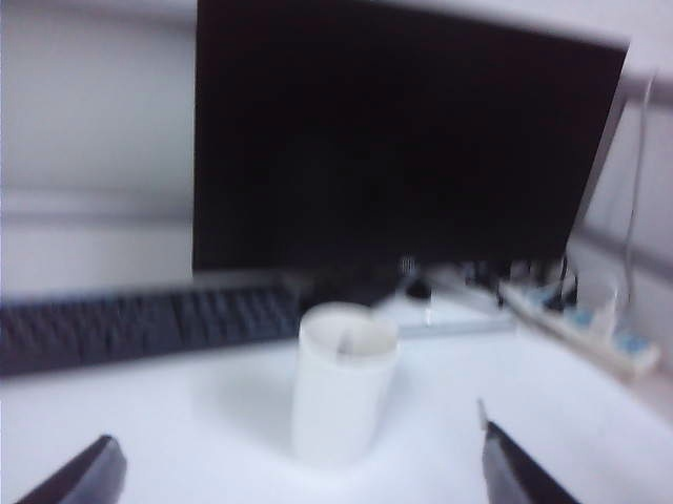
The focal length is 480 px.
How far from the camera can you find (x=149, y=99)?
65.0 centimetres

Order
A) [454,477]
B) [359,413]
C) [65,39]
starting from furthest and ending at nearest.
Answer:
[65,39], [454,477], [359,413]

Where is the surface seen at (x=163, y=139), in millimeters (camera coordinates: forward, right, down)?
(676, -256, -161)

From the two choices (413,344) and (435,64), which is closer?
(435,64)

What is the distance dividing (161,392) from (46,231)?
288mm

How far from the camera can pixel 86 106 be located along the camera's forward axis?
0.63 metres

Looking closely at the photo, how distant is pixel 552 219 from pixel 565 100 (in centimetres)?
17.0

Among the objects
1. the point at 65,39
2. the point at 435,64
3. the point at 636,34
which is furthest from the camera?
the point at 636,34

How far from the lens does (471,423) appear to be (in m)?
0.49

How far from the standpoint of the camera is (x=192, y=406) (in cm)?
45.7

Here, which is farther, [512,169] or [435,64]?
[512,169]

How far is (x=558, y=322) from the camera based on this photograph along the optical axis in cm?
77.4

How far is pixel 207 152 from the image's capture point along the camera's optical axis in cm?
47.9

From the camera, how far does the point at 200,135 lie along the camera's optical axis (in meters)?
0.47

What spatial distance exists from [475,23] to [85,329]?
53.8cm

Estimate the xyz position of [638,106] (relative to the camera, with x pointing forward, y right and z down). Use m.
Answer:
(0.779, 0.476, -0.239)

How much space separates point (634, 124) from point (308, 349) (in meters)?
0.71

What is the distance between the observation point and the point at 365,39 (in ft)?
1.62

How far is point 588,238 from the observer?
0.87 m

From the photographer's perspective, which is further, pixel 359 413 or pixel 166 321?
pixel 166 321

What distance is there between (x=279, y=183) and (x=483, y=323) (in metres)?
0.37

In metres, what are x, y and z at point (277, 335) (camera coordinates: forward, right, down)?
(0.549, -0.079, 0.095)

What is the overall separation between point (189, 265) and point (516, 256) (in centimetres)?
47.7
